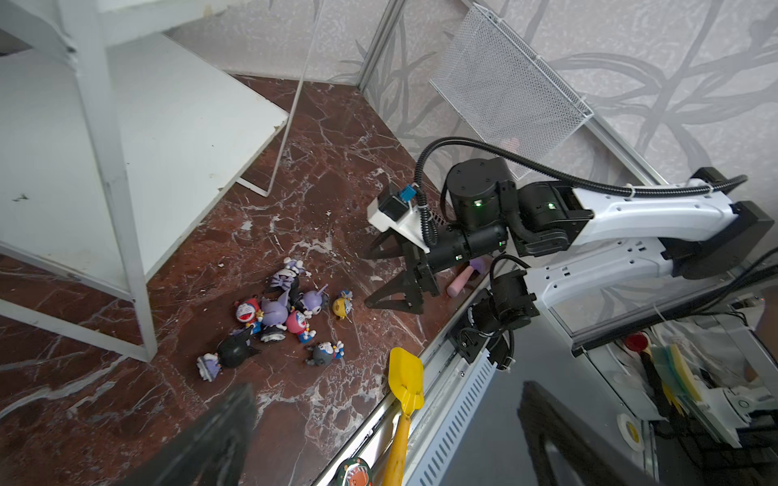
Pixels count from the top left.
Laterally, the toy at x=325, y=351 lies away from the gripper tips by 3 inches to the left.
The side of the gripper that the yellow scoop at x=406, y=368 is on is the right.
Relative to the camera, the toy at x=325, y=351 sits at a depth of 15 inches.
Projected onto the approach axis, the distance from the fingertips to the yellow scoop at x=406, y=368 comes to 10 inches.
